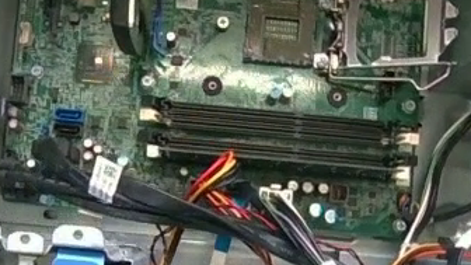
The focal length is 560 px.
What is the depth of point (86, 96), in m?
0.333
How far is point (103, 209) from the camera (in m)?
0.270
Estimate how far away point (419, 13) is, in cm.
33.2
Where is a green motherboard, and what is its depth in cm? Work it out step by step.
Pixel: (268, 30)
Opposite edges: (19, 14), (436, 61)
Apparent span = √((436 - 19)² + (61 - 14)²) = 420 px
Physical span ≈ 24.4 cm
Depth = focal length · physical span / apparent span = 560 · 24.4 / 420 = 32.5 cm
